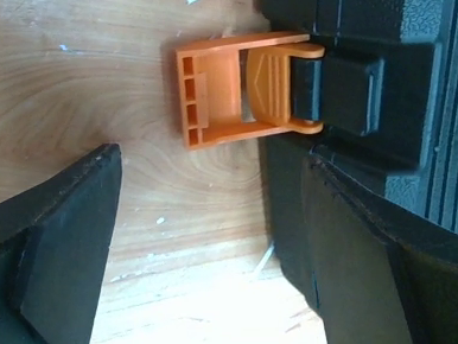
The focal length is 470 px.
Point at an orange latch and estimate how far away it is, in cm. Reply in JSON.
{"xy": [209, 76], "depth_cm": 16.1}
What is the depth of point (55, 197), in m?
0.099
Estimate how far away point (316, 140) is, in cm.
17.0
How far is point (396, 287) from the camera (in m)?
0.069
